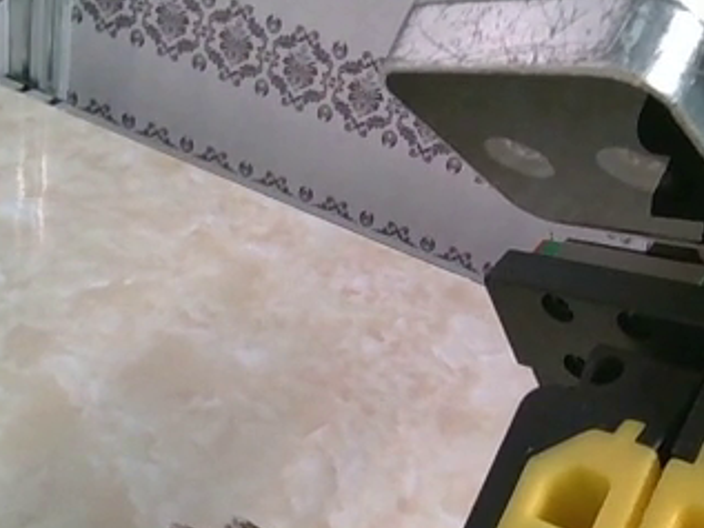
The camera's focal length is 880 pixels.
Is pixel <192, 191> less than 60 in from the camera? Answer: yes
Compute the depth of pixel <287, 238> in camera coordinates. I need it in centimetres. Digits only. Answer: 65.9
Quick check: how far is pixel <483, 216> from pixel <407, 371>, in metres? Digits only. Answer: 0.229
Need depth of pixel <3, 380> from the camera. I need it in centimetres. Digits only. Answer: 47.4
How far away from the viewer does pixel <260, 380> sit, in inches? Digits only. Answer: 20.4
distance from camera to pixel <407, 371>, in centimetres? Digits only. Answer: 55.8
